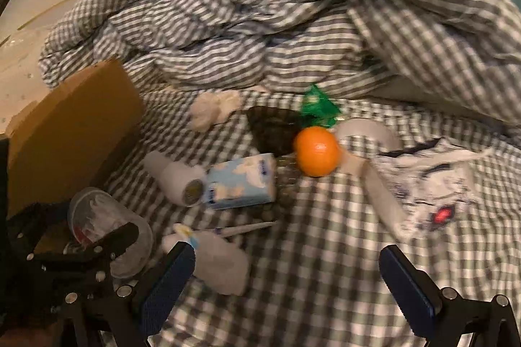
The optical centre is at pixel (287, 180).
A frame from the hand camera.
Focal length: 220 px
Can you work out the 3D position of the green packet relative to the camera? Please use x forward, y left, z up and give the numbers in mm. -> (287, -38, 92)
